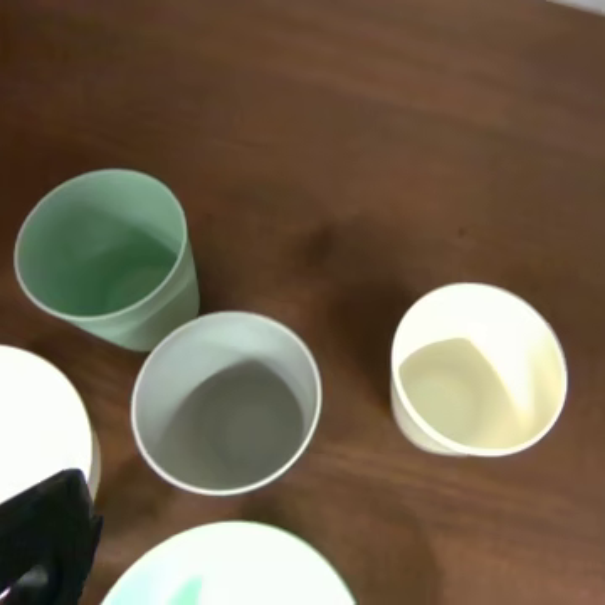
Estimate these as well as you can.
What lateral offset do the fingertips have to make up to be aligned with the upright cream cup @ (478, 370), in mm? Digits only. Use signs: + is right.
67
fingertips to the upright cream cup @ (478, 370), forward component along the approach axis only, in mm? Digits only.
195
